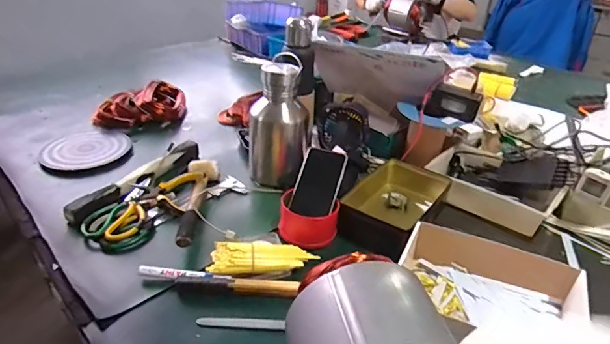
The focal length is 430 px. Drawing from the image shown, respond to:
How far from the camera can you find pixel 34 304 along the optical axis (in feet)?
4.992

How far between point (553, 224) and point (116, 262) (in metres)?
0.813

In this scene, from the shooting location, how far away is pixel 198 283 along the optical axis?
0.655 metres

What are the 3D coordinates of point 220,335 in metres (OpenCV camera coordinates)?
(-0.119, 0.228, 0.595)

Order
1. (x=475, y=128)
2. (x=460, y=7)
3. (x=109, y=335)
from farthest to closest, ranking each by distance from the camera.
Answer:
(x=460, y=7), (x=475, y=128), (x=109, y=335)

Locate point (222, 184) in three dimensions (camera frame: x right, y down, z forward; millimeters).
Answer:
(-178, 26, 916)

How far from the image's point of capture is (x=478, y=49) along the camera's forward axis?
179.5 cm

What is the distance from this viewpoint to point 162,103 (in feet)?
4.031

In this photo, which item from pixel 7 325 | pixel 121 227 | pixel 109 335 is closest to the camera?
pixel 109 335

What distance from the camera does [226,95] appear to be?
1673mm

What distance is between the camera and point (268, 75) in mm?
851

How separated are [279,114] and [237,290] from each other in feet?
1.232

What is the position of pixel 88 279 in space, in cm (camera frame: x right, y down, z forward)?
(-33.4, 16.6, 65.7)

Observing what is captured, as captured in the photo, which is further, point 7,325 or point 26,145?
point 7,325

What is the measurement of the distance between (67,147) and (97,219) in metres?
0.371

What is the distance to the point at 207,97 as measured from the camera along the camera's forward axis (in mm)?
1575

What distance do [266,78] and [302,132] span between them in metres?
0.136

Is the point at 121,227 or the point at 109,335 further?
the point at 121,227

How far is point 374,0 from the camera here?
2.106m

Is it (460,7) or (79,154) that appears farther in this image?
(460,7)

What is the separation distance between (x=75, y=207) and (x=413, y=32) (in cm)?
162.7

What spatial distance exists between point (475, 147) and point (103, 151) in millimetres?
903

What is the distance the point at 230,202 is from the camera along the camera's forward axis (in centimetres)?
87.9
